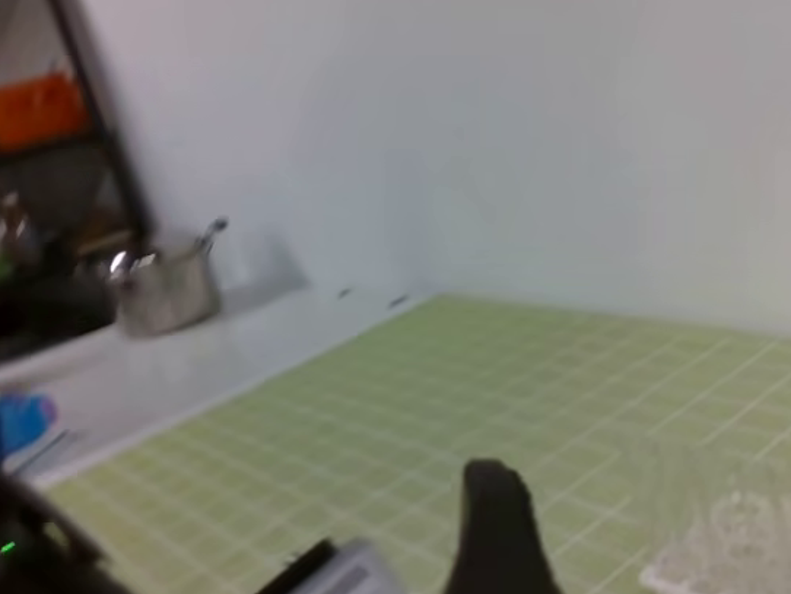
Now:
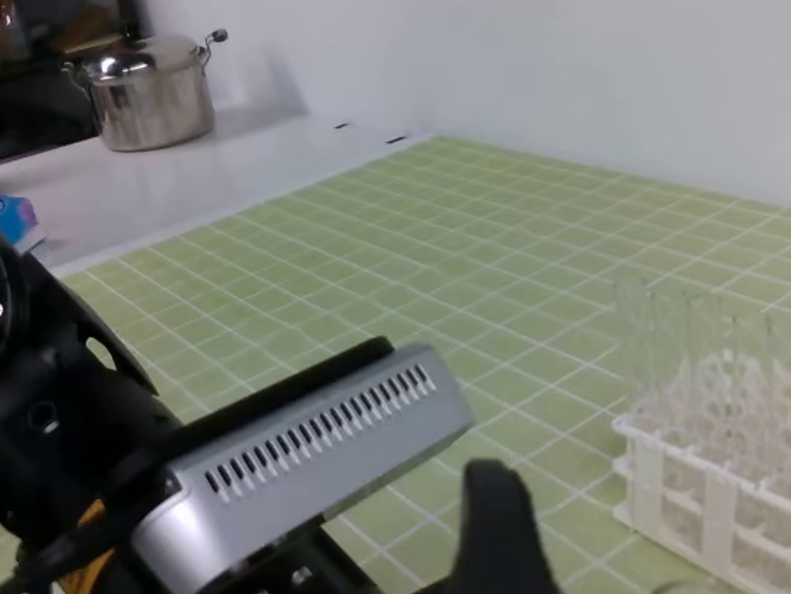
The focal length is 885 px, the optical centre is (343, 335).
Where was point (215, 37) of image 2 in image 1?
[217, 225]
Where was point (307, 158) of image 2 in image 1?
[313, 328]
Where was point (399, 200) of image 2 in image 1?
[405, 362]
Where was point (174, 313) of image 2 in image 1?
[195, 495]
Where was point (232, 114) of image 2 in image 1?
[238, 293]
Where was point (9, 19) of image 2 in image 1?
[21, 228]
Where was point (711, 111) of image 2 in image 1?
[693, 252]
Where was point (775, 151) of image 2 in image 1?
[761, 283]
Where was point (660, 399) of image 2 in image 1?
[682, 547]
